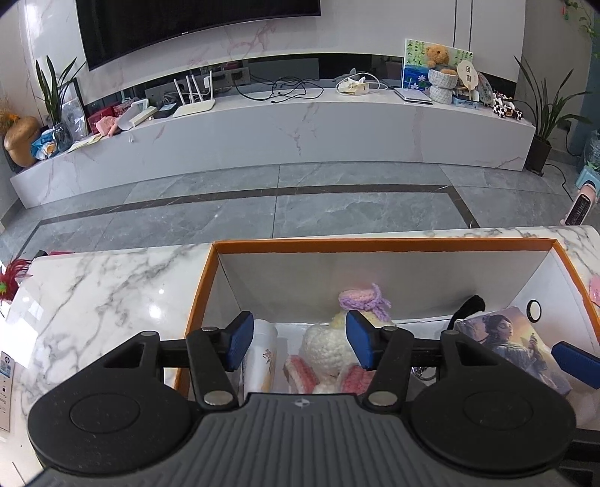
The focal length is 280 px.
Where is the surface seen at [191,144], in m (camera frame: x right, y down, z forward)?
(-0.479, -0.469, 1.136)

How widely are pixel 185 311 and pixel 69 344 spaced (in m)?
0.170

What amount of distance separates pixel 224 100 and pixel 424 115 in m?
0.900

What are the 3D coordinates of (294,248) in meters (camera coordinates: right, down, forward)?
(-0.002, 0.000, 0.180)

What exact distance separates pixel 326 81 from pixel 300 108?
1.104 feet

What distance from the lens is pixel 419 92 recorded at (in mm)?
1081

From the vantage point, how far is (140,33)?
845mm

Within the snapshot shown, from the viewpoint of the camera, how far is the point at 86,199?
1.248m

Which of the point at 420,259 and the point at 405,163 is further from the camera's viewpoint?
the point at 405,163

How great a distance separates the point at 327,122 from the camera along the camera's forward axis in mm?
1083

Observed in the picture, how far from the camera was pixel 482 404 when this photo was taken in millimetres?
49

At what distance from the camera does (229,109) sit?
103.3 centimetres

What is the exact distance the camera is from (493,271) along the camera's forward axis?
187mm

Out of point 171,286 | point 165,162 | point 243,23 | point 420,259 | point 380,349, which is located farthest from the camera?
point 165,162

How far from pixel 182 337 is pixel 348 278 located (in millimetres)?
173

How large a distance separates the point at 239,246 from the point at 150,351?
11.0 centimetres

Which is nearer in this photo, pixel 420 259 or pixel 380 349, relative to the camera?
pixel 380 349

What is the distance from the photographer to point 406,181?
1.102 metres

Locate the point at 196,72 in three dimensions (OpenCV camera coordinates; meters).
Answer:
(-0.494, -0.857, 1.100)

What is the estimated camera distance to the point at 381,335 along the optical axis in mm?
98

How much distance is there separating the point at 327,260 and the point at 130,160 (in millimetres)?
1381

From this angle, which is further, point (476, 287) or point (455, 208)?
point (455, 208)

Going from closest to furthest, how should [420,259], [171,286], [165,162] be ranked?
[420,259], [171,286], [165,162]
